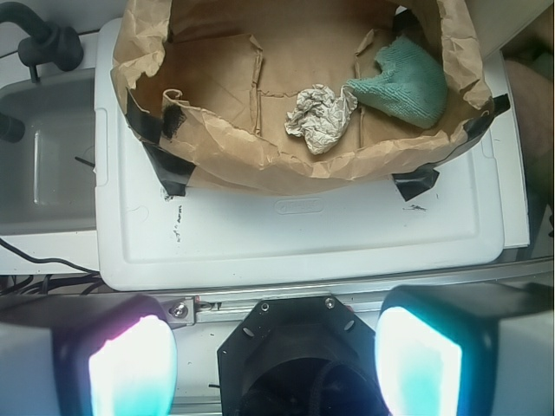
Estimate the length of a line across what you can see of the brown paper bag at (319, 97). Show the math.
True size ≈ 23.2 cm
Edge pixels: (117, 97), (490, 97)
Size in pixels = 490 - 117 = 373 px
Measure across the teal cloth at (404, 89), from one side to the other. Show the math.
True size ≈ 7.0 cm
Edge pixels: (382, 111), (434, 60)
Size in pixels = sqrt((434 - 382)^2 + (111 - 60)^2) = 73 px
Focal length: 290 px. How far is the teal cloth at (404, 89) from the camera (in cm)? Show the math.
Distance = focal length * true size / size in pixels = 290 * 7.0 / 73 = 27.8 cm
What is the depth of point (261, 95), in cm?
29.4
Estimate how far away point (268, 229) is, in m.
0.29
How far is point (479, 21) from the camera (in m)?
0.27
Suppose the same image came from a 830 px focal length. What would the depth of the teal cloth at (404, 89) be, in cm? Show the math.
Distance = focal length * true size / size in pixels = 830 * 7.0 / 73 = 79.6 cm
